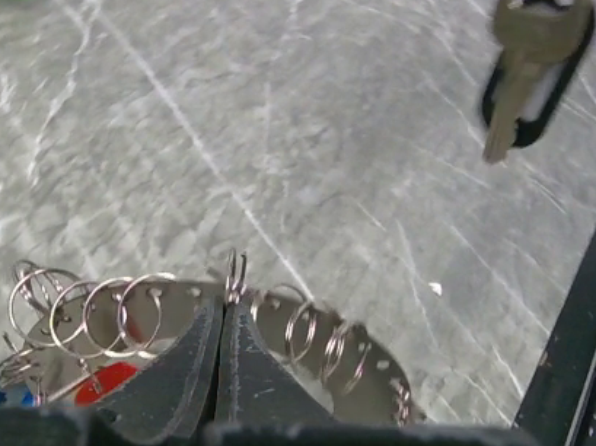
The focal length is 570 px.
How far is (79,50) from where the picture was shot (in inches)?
16.65

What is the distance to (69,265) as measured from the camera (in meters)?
0.304

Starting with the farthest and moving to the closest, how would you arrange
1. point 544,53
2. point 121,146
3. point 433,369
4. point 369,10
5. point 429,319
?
point 369,10
point 121,146
point 429,319
point 433,369
point 544,53

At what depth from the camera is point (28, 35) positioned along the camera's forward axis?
41.9 cm

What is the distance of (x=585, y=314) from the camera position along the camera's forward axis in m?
0.385

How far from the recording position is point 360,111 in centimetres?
46.1

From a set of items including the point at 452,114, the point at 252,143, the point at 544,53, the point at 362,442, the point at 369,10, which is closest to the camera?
the point at 362,442

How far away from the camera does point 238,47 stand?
1.561 feet

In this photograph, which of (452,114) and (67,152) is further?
(452,114)

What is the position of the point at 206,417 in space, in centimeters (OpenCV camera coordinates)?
(-1.3, 2.8, 7.9)

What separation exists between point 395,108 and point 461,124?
2.23 inches

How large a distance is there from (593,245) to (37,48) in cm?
43.4

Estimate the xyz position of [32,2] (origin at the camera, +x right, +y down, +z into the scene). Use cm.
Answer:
(-21.3, -17.8, 44.7)

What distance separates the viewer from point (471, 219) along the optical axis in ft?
1.352

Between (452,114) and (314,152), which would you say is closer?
(314,152)

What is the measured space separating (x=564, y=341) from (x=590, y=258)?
0.087 metres

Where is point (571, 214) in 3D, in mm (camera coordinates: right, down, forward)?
(204, -6, 444)

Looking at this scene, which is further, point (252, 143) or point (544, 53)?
point (252, 143)

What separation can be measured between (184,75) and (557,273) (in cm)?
30.3

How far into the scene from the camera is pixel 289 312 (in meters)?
0.153

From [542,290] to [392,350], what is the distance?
0.412 feet

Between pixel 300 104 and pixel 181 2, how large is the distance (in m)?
0.154

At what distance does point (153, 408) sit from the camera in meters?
0.078
